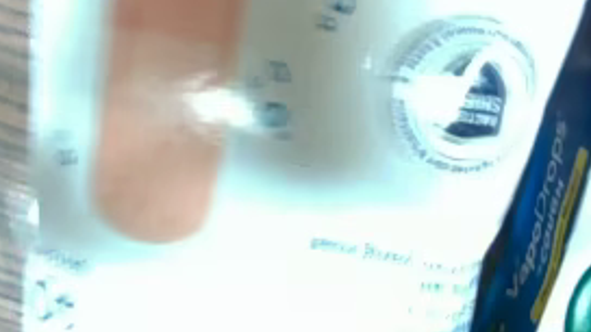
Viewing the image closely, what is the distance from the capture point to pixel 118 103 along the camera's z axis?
0.112 meters

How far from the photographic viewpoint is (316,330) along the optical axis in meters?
0.118

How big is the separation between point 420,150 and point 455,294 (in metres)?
0.024

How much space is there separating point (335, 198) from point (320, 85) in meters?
0.018

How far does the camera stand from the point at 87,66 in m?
0.111

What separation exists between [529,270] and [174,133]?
0.061 metres

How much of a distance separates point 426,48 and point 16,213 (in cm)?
11.0

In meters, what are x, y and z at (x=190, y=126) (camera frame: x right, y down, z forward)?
(-0.017, -0.006, 0.112)

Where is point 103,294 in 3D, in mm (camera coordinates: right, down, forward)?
(-33, 22, 120)

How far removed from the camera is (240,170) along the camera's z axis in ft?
0.370

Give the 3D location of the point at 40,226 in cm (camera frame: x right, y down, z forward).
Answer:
(-4.4, 1.1, 11.9)

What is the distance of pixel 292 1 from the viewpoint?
0.343ft

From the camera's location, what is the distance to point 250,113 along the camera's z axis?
0.110m

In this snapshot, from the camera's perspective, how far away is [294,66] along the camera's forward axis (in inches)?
4.22

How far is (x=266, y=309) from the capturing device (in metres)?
0.118

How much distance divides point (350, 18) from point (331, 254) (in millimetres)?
37

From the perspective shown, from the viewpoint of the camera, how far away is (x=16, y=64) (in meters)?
0.154

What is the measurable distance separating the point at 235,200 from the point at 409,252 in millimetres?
28
